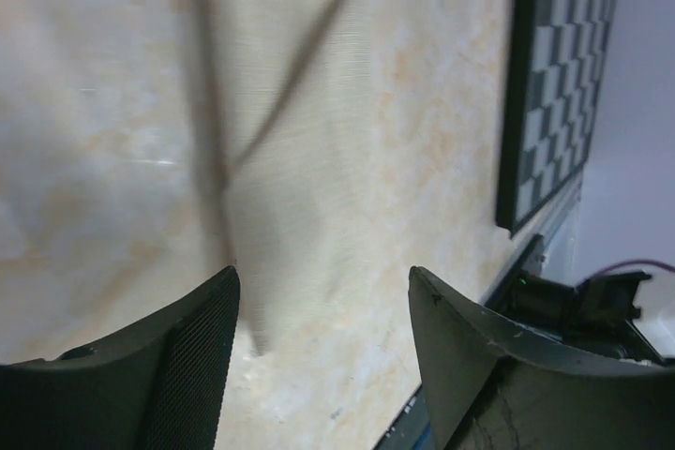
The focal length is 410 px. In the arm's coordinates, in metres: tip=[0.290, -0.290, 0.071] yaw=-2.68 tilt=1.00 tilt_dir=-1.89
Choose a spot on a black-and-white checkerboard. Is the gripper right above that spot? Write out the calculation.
Black-and-white checkerboard: pixel (573, 21)
Going straight down, the gripper lands at: (238, 249)
Error right in the image ≈ 0.390 m
Error up in the image ≈ 0.162 m
Image right, in the arm's axes = (cos(yaw), sin(yaw)) = (cos(-2.68), sin(-2.68)) = (-0.895, -0.445)
Image up, in the arm's axes = (-sin(yaw), cos(yaw)) = (0.445, -0.895)
Move = error right · image right + error up · image up = 0.390 · (-0.895, -0.445) + 0.162 · (0.445, -0.895) = (-0.277, -0.319) m
New position = tip + move = (0.290, -0.290) + (-0.277, -0.319) = (0.013, -0.609) m
Distance to move = √((-0.277)² + (-0.319)²) = 0.422 m
Lined up (within 0.02 m)? 0.422 ≥ 0.02, so no
